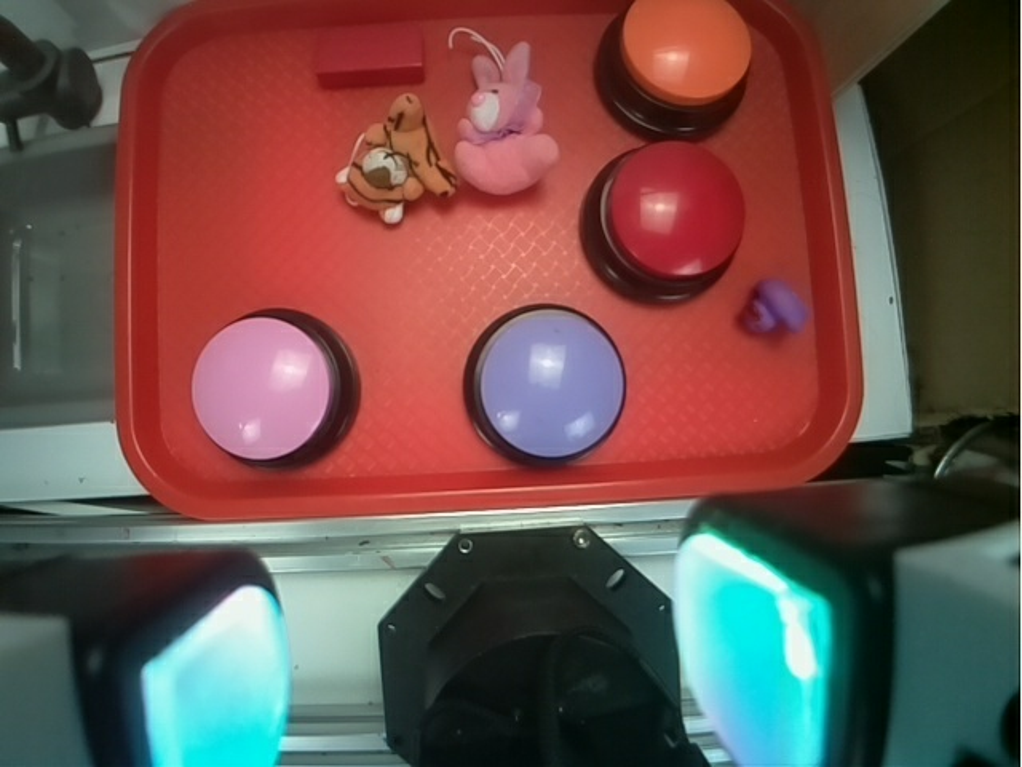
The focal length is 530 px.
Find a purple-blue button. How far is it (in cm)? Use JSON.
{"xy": [546, 379], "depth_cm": 25.4}
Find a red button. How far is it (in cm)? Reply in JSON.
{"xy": [669, 206], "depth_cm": 26.0}
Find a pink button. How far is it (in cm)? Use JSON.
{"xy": [265, 390], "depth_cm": 24.7}
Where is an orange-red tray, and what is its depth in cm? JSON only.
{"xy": [431, 258], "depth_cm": 29.4}
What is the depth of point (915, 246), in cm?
30.1
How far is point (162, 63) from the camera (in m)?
0.29
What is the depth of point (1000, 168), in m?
0.24
